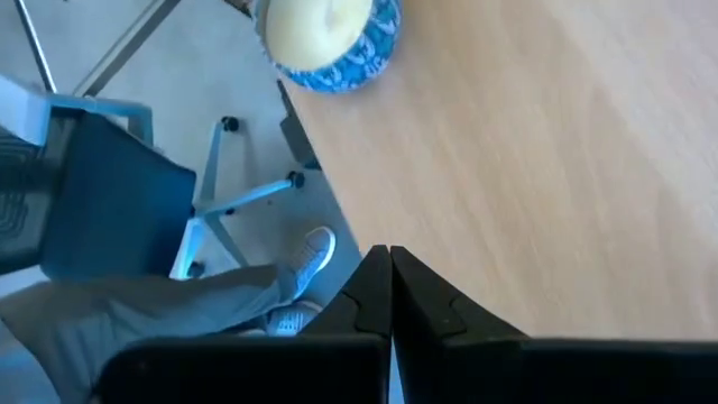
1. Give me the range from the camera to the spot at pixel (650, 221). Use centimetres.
12.9 centimetres
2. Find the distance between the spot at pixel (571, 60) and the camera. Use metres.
0.139 metres
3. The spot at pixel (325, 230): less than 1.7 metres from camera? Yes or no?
yes
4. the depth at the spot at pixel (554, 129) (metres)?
0.141 metres
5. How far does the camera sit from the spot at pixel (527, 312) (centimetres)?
14.5 centimetres
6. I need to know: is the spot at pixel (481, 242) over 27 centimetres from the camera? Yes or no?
no
